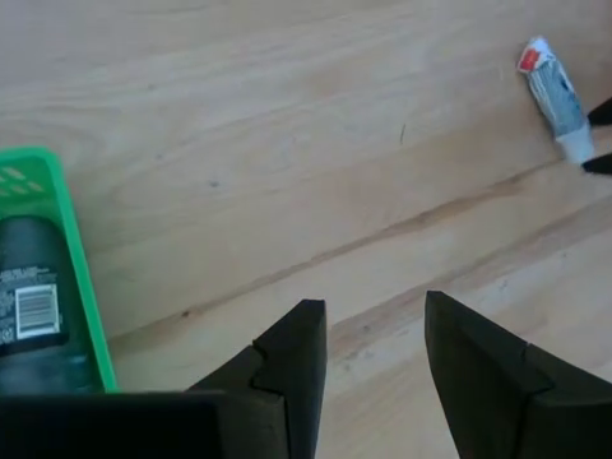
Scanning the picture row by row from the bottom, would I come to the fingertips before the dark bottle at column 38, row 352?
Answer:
No
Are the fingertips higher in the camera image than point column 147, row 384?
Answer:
Yes
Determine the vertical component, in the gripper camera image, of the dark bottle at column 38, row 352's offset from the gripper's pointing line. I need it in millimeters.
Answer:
Down: 55 millimetres
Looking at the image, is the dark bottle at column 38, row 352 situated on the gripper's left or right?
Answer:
Left
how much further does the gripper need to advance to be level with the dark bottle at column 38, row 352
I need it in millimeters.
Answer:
Approx. 54 millimetres
